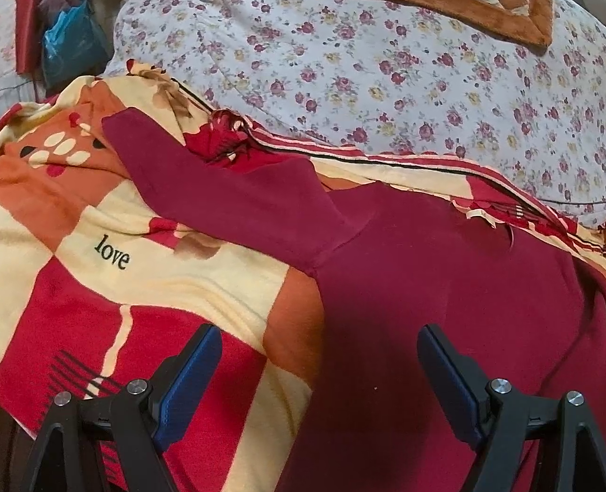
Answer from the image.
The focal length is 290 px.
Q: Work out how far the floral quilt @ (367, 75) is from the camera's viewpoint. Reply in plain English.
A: From the look of it, the floral quilt @ (367, 75) is 16.3 inches from the camera.
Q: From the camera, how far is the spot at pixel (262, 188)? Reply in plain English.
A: The distance from the camera to the spot at pixel (262, 188) comes out to 12.5 inches.
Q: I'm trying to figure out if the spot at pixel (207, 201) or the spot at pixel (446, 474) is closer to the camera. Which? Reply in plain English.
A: Weighing the spot at pixel (207, 201) against the spot at pixel (446, 474) for camera distance, the nearer is the spot at pixel (446, 474).
